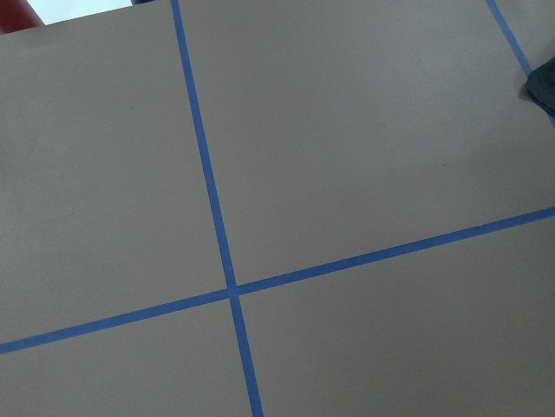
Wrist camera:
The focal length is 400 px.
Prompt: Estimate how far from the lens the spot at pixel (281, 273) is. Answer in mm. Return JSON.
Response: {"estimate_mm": 421}

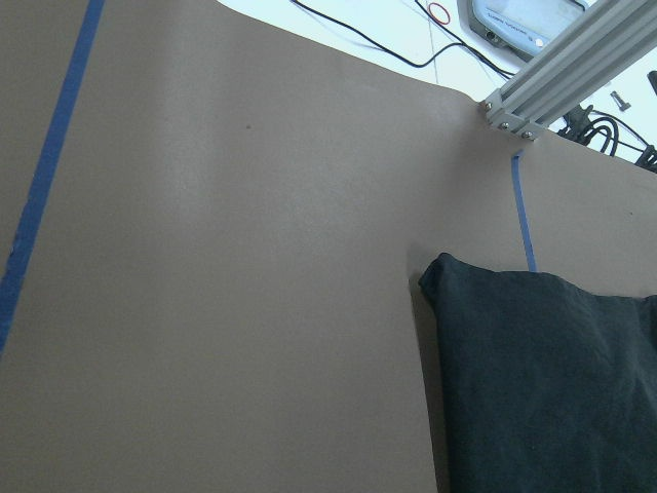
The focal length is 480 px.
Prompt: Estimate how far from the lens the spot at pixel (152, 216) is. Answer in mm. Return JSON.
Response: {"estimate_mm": 305}

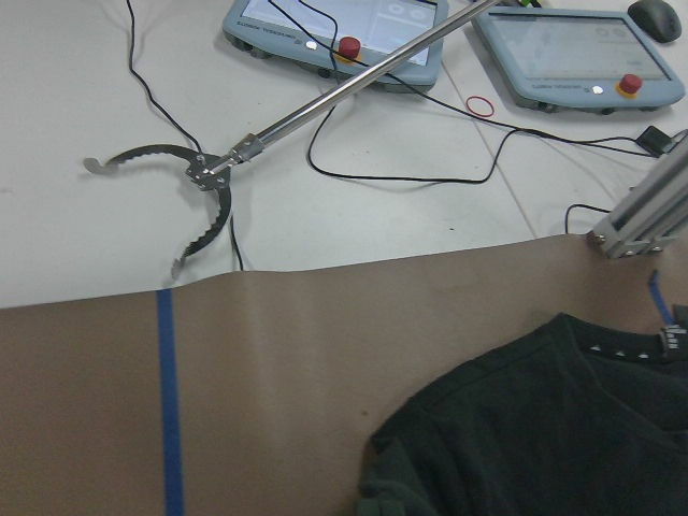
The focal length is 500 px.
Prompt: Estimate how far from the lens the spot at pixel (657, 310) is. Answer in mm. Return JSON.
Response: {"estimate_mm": 425}

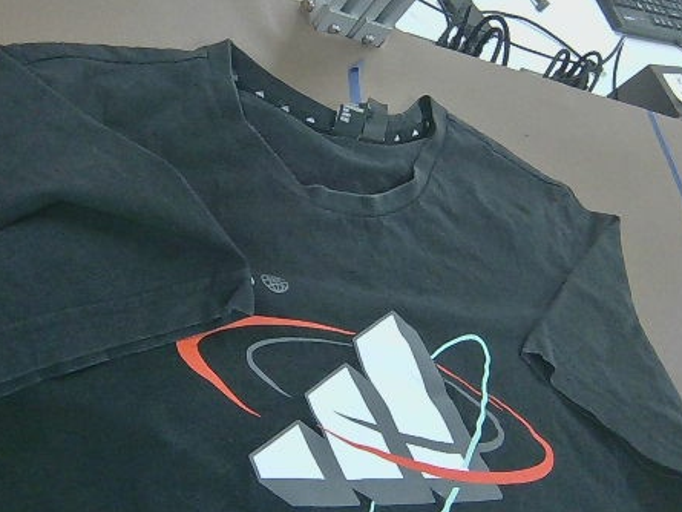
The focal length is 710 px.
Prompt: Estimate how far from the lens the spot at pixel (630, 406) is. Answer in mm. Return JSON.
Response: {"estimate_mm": 534}

